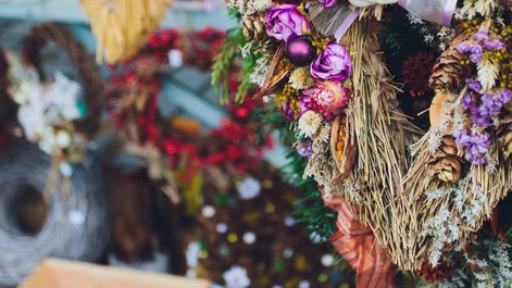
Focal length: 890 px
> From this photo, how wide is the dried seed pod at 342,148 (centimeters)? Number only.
2.0
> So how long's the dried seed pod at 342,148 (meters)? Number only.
0.054
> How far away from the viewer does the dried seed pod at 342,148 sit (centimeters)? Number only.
72.8
